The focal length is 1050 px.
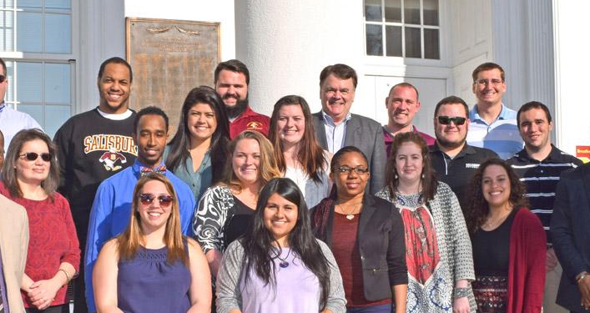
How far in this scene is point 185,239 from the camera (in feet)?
16.2

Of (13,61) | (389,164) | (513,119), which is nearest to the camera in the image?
(389,164)

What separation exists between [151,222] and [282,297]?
2.30ft

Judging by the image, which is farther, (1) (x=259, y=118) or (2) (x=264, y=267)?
(1) (x=259, y=118)

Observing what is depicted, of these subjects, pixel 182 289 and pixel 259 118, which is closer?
pixel 182 289

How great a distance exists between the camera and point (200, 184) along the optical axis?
18.5 feet

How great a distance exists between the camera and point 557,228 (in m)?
6.18

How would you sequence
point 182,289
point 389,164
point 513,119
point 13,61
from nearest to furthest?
point 182,289 < point 389,164 < point 513,119 < point 13,61

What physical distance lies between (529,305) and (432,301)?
586 mm

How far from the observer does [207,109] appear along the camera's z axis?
217 inches

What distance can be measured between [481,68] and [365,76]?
4366 millimetres

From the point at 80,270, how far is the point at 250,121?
126 cm

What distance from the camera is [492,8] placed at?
11355mm

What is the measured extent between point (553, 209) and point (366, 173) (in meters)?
1.43

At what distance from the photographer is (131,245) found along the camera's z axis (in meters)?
4.78

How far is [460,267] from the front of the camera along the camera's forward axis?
18.9ft

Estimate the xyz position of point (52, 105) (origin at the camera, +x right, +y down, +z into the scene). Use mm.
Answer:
(-2327, -487, 10065)

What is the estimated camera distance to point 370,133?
6198mm

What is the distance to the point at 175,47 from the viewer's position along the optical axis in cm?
993

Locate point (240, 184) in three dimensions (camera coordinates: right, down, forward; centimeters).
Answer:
(-28, 15, 539)

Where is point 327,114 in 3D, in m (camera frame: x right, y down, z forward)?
(0.19, -0.24, 6.20)

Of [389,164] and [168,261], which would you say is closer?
[168,261]

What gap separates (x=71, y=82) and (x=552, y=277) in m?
5.34
